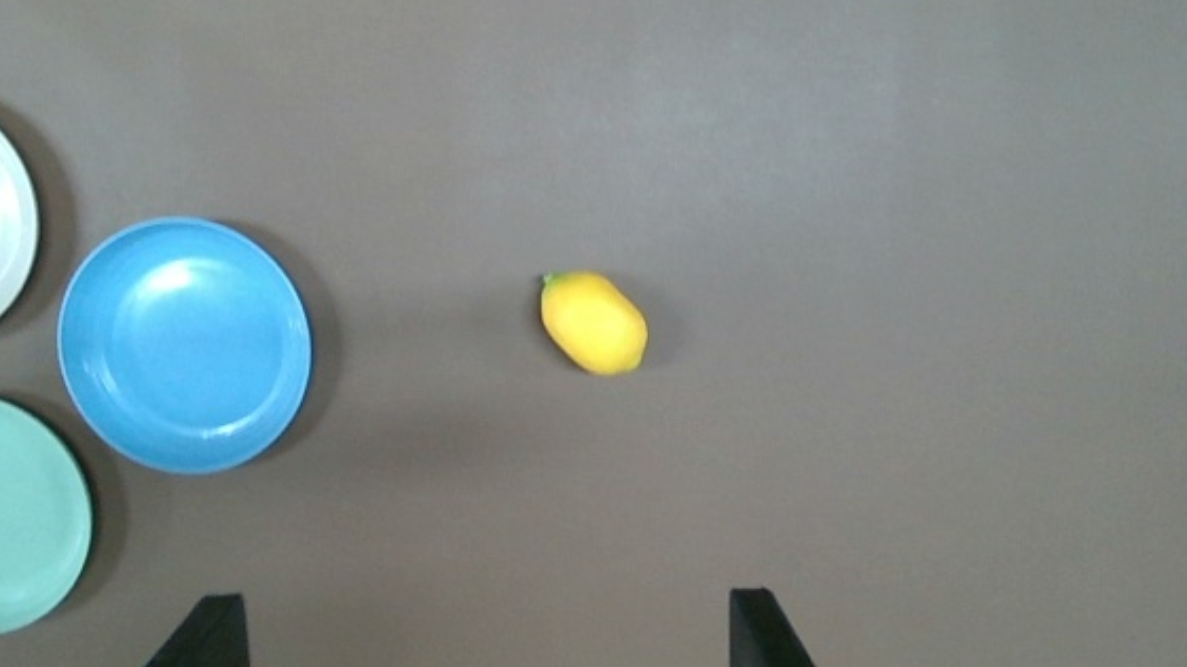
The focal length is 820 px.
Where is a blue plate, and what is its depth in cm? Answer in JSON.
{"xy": [185, 327], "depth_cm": 65.0}
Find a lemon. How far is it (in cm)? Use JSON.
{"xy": [593, 322], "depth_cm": 58.9}
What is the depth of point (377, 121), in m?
0.637
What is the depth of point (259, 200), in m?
0.648
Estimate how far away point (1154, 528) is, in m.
0.644
